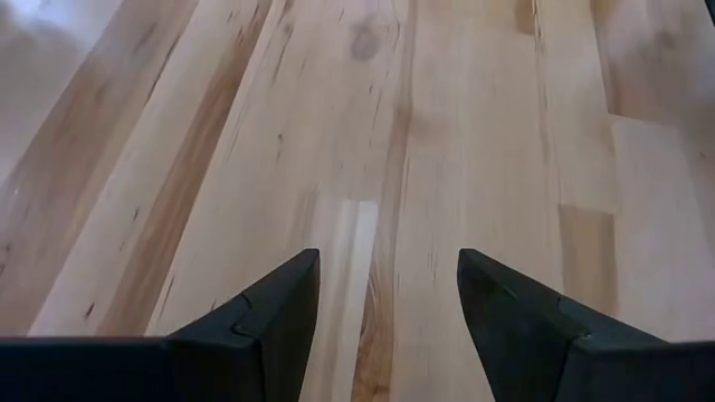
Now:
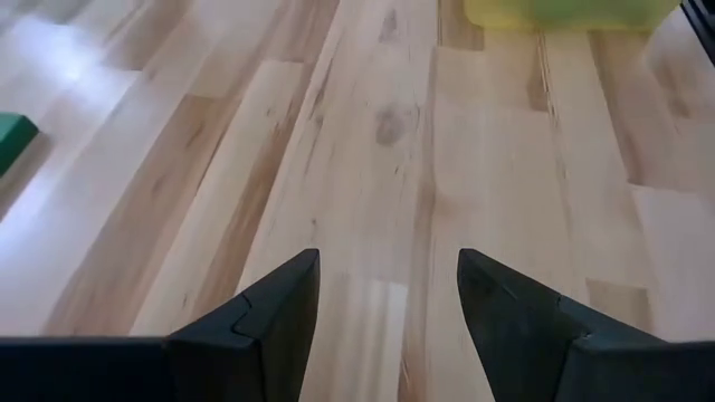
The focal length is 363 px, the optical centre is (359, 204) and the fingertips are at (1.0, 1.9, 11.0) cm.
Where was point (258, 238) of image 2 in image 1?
[219, 152]
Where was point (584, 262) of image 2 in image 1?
[558, 189]
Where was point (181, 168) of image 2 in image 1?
[129, 74]
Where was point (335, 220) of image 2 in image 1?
[304, 137]
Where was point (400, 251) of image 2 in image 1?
[372, 171]
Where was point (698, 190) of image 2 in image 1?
[675, 121]
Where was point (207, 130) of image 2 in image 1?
[159, 31]
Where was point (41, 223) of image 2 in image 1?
out of view
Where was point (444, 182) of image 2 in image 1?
[421, 103]
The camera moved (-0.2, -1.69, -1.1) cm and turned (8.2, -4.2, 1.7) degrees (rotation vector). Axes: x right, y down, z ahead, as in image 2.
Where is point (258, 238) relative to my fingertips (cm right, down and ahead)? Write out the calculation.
Same point in image 1: (219, 152)
Lens distortion: small
With the camera's turn undone = (219, 152) rotated by (-8.2, 4.2, -1.7) degrees = (249, 209)
Disparity in y = 209 − 238 = -29 px
Pixels from centre = 209 − 204 = 5 px
Depth = (focal length × move down − pixels from centre × move ahead) ÷ disparity = (363 × (-1.69) − 5 × (-1.1)) ÷ (-29) = (-613.47 − (-5.5)) ÷ (-29) = -607.97 ÷ (-29) = 21.0 cm
Right of the camera = (x − centre x) × depth ÷ focal length = (258 − 359) × 21.0 ÷ 363 = -5.8 cm
Down from the camera = (y − centre y) × depth ÷ focal length = (238 − 204) × 21.0 ÷ 363 = 2.0 cm
From the fingertips = (right, down, depth) − fingertips = (-5.8, 2.0, 21.0) − (1.0, 1.9, 11.0) = (-6.8, 0.1, 10.0) cm
Between the fingers? no
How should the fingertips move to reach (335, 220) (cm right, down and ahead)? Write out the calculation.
Same point in image 1: (304, 137)
Lens distortion: small
With the camera's turn undone = (304, 137) rotated by (-8.2, 4.2, -1.7) degrees = (330, 191)
Disparity in y = 191 − 220 = -29 px
Pixels from centre = 191 − 204 = -13 px
Depth = (focal length × move down − pixels from centre × move ahead) ÷ disparity = (363 × (-1.69) − (-13) × (-1.1)) ÷ (-29) = (-613.47 − 14.3) ÷ (-29) = -627.77 ÷ (-29) = 21.6 cm
Right of the camera = (x − centre x) × depth ÷ focal length = (335 − 359) × 21.6 ÷ 363 = -1.4 cm
Down from the camera = (y − centre y) × depth ÷ focal length = (220 − 204) × 21.6 ÷ 363 = 1.0 cm
From the fingertips = (right, down, depth) − fingertips = (-1.4, 1.0, 21.6) − (1.0, 1.9, 11.0) = (-2.4, -0.9, 10.6) cm
Between the fingers? no
